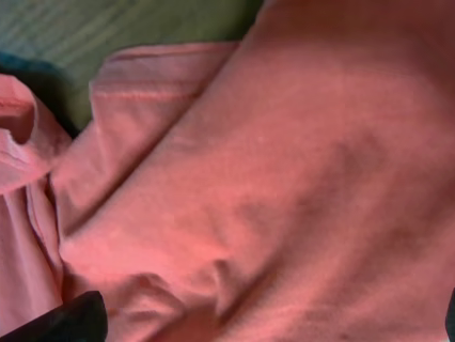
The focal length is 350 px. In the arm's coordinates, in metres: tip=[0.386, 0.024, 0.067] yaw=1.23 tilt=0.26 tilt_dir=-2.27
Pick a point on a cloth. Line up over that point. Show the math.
Cloth: at (341, 182)
Going straight down, the gripper lands at: (311, 219)
Offset right in the image ≈ 0.011 m
Offset up in the image ≈ 0.016 m
Image right, in the arm's axes = (cos(yaw), sin(yaw)) = (cos(1.23), sin(1.23)) = (0.334, 0.942)
Image up, in the arm's axes = (-sin(yaw), cos(yaw)) = (-0.942, 0.334)
Move = offset right × image right + offset up × image up = 0.011 × (0.334, 0.942) + 0.016 × (-0.942, 0.334) = (-0.011, 0.016) m
Target = tip + move = (0.386, 0.024) + (-0.011, 0.016) = (0.375, 0.040) m
Distance to move = √((-0.011)² + 0.016²) = 0.019 m
Lined up already (within 0.02 m)? 0.019 < 0.02, so yes
